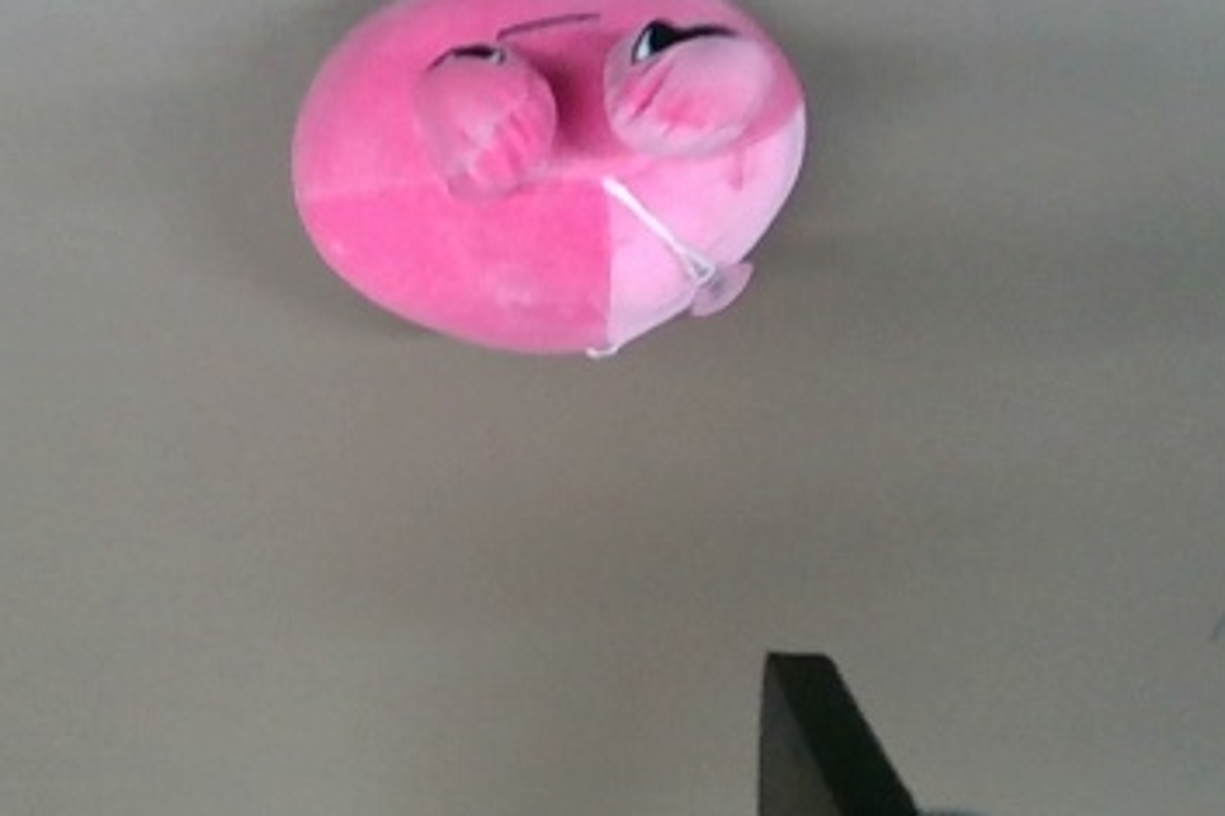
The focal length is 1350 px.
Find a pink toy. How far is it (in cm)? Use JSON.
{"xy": [543, 154], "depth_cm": 40.6}
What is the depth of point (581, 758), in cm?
64.6
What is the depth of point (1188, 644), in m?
0.640
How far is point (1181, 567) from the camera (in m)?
0.632
